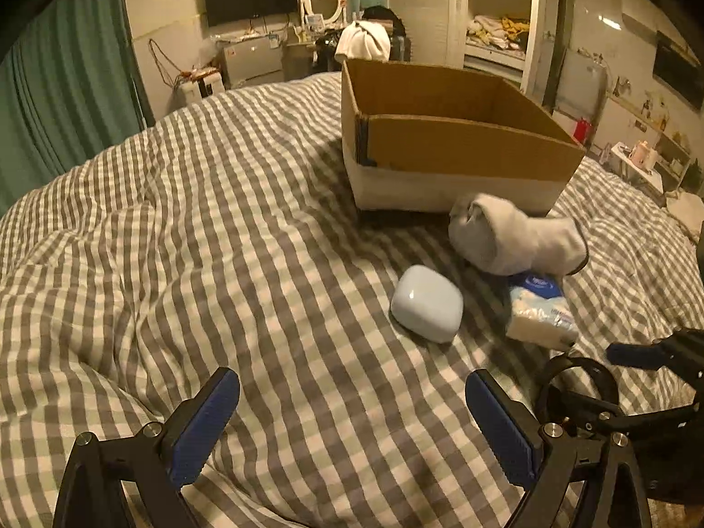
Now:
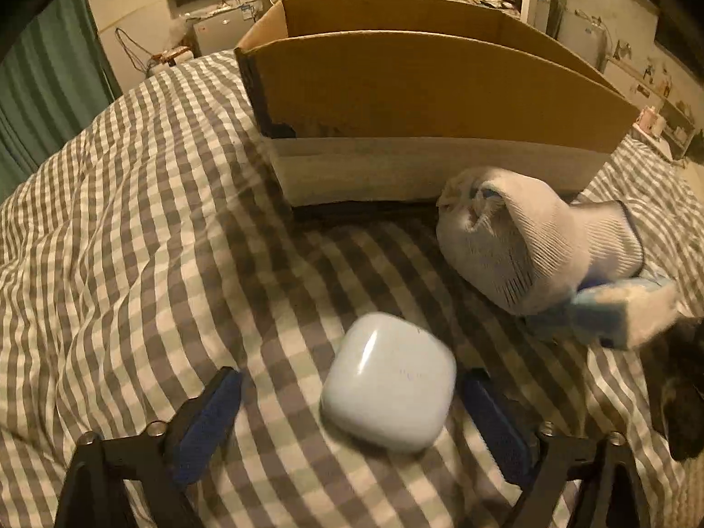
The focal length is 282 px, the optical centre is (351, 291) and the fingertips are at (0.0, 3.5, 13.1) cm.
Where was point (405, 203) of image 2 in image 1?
[428, 213]
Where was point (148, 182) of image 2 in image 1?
[241, 181]
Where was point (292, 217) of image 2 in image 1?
[356, 218]
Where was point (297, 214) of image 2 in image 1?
[360, 217]
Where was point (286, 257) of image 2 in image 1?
[355, 240]
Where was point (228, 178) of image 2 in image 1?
[305, 188]
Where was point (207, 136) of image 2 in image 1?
[284, 156]
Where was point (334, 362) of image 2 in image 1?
[397, 287]
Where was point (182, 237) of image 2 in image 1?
[278, 221]
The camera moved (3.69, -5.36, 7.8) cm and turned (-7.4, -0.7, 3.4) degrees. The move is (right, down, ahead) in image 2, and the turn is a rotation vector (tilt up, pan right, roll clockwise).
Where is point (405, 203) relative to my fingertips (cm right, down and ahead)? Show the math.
Same point in image 1: (428, 213)
Lens distortion: too large to triangulate
Depth by eye ≈ 13.9 cm
Right of the camera ≈ 2.8 cm
Down from the camera ≈ -4.6 cm
Offset = (right, down, depth) - fingertips = (2.8, -4.6, 13.9) - (0.0, 3.5, 13.1) = (2.8, -8.1, 0.8) cm
Between the fingers? no
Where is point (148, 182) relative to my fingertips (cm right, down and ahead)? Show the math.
Same point in image 1: (241, 181)
Lens distortion: too large to triangulate
Depth by eye ≈ 16.2 cm
Right of the camera ≈ -15.6 cm
Down from the camera ≈ -8.4 cm
Offset = (right, down, depth) - fingertips = (-15.6, -8.4, 16.2) - (0.0, 3.5, 13.1) = (-15.6, -11.9, 3.1) cm
Between the fingers? no
